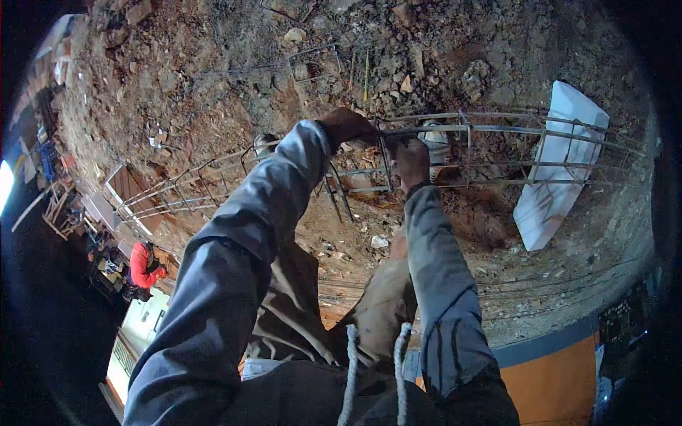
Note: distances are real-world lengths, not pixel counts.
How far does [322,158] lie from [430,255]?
0.213 metres

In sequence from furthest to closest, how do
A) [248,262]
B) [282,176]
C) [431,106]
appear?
[431,106] > [282,176] > [248,262]

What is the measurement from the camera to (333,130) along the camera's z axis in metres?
0.292

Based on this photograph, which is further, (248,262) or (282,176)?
(282,176)

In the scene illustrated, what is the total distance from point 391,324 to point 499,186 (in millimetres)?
646

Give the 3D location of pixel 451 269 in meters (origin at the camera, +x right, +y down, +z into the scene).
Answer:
(0.168, 0.090, 0.276)

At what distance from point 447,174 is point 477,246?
1.682ft

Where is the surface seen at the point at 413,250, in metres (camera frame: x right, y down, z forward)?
(0.127, 0.070, 0.336)

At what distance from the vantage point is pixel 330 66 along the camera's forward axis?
0.530 meters

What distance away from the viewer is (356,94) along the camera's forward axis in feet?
1.926

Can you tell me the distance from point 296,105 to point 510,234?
1119 mm

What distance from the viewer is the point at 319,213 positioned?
102.8 centimetres

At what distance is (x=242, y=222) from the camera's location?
214 millimetres

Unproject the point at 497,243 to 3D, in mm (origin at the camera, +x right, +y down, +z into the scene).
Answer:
(839, 187, 896)

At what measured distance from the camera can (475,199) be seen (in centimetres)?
74.1

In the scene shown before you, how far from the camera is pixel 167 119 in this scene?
72.8 centimetres

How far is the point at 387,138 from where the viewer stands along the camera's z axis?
385 millimetres

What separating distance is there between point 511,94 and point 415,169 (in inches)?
17.95

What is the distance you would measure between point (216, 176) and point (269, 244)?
0.881 meters

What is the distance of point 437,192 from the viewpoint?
0.344 metres

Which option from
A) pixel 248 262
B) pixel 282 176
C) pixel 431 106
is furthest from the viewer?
pixel 431 106
